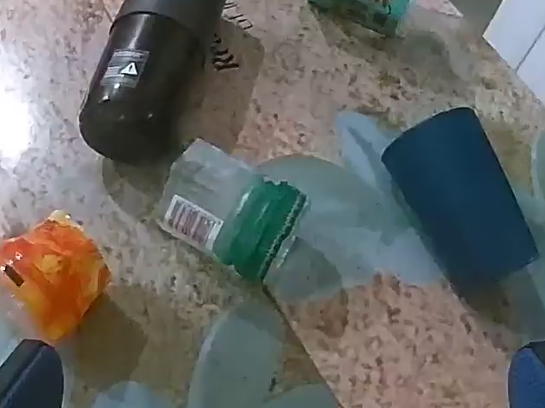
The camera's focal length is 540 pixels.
### 2 cm: is the green lid wider than that?
yes

### Of the two, the orange packet at 51,268 and the black cylinder at 167,22, which is closest to the camera?
the orange packet

### Looking at this picture, how long is the green lid?
5.8 cm

